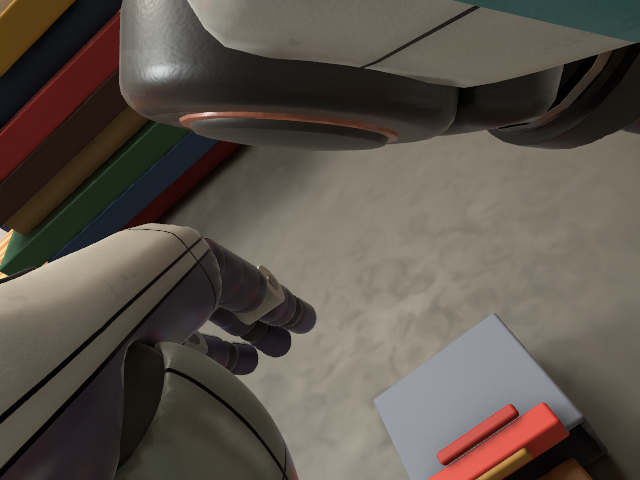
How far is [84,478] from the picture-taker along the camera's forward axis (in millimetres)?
60

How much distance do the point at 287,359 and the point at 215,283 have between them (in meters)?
0.375

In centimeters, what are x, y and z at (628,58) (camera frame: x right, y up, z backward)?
(6.3, 3.7, -9.6)

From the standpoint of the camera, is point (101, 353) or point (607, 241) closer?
point (101, 353)

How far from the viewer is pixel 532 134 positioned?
4.76 inches

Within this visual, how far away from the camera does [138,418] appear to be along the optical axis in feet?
0.242

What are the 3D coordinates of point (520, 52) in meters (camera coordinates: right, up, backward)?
(0.024, 0.023, -0.056)

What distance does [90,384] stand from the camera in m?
0.065

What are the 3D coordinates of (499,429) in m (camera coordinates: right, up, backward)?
(0.095, -0.100, -0.248)

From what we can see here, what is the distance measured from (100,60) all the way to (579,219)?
2.071ft

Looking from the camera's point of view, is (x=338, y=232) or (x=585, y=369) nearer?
(x=585, y=369)

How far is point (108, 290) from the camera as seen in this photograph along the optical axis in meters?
0.082

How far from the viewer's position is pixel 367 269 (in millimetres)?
480

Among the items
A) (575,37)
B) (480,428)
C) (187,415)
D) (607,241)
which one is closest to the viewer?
(575,37)

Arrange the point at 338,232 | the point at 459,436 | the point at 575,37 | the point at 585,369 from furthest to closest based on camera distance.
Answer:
the point at 338,232 > the point at 585,369 > the point at 459,436 > the point at 575,37

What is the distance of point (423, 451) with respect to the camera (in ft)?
0.910

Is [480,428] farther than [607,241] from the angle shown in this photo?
No

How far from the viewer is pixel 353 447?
1.242ft

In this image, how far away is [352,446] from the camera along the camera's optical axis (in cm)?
38.0

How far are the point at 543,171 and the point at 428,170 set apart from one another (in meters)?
0.122

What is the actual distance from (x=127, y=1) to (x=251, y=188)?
64.3 centimetres

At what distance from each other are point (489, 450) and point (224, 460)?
21.0 centimetres

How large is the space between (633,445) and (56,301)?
1.059 ft
